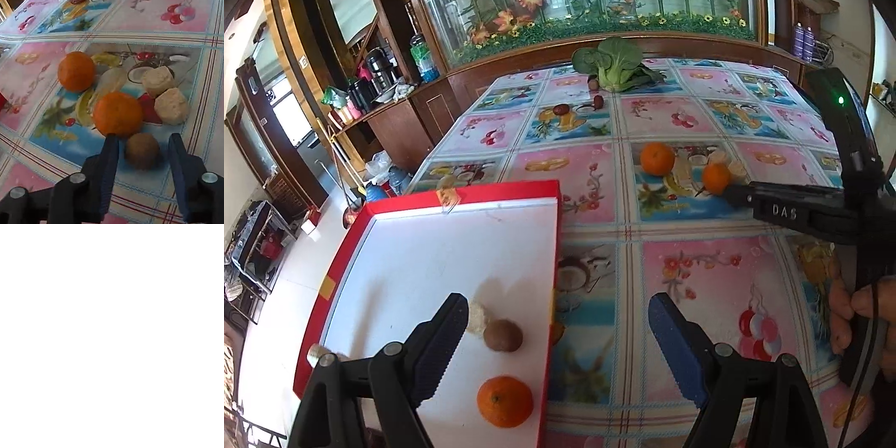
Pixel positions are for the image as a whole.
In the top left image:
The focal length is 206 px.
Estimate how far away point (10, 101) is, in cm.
20.1
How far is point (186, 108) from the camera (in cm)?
13.4
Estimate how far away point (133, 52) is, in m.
0.20
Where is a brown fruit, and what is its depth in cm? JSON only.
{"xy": [142, 151], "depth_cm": 11.5}
